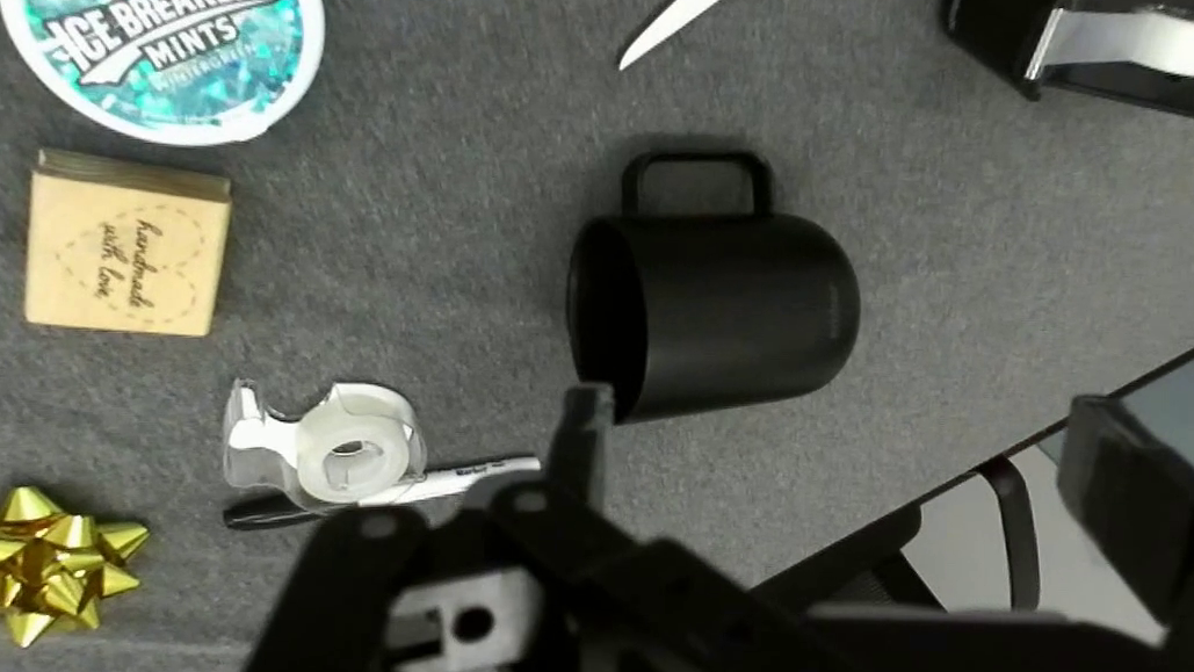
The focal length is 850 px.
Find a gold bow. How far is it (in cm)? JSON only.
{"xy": [38, 563], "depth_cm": 32.2}
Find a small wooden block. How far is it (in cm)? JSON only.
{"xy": [124, 246], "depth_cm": 26.6}
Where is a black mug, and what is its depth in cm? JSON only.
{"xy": [745, 308], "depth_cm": 31.9}
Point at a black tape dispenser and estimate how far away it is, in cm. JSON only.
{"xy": [1128, 29], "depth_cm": 33.1}
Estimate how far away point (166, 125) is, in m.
0.256
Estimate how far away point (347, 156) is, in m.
0.304
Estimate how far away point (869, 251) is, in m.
0.442
